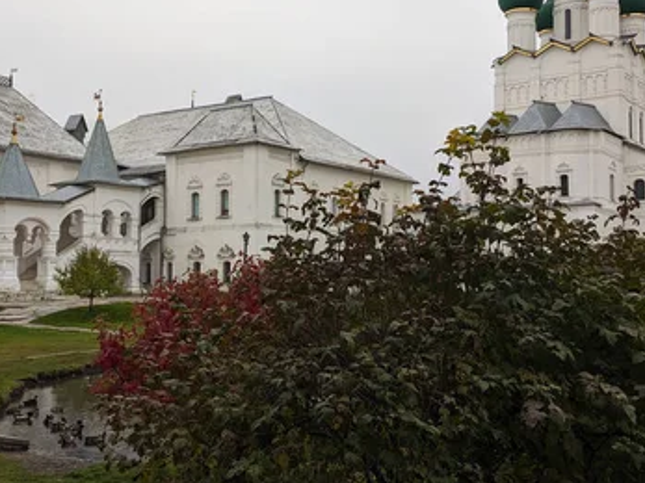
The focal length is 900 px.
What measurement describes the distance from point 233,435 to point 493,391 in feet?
4.72

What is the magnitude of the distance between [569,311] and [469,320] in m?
0.72

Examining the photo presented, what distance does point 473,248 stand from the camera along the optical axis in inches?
218

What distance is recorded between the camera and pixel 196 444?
516 cm

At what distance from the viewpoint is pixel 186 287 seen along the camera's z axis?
9.38 m

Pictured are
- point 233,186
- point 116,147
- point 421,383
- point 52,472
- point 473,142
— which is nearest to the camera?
point 421,383

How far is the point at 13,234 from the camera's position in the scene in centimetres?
4244

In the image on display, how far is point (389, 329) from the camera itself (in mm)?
5093

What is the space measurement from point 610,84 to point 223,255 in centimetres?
2696

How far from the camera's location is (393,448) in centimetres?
466

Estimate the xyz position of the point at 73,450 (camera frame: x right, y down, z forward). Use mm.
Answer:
(-3229, 2707, 11885)

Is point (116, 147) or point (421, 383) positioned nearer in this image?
point (421, 383)

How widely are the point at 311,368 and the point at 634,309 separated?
84.1 inches

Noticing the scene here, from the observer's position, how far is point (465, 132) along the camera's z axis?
589cm

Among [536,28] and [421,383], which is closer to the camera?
[421,383]

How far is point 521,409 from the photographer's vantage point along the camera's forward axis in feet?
16.0

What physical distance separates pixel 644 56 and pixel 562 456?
59.9m

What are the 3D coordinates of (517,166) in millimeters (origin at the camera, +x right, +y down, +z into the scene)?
(11471, -4428, 52792)

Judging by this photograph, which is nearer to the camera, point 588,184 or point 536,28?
point 588,184

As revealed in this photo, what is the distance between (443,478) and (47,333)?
26.7 metres

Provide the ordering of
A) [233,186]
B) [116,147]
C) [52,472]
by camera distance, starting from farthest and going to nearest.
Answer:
1. [116,147]
2. [233,186]
3. [52,472]

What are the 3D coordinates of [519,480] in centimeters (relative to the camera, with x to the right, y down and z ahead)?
(112, 135, 516)

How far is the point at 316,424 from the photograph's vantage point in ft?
15.5
